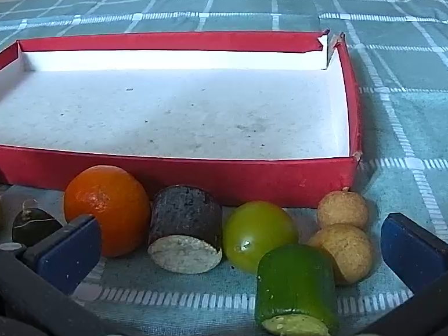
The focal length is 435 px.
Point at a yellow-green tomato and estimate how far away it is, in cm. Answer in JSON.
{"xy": [259, 234], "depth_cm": 17.9}
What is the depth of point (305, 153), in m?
0.273
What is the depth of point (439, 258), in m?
0.094
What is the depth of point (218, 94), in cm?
34.4
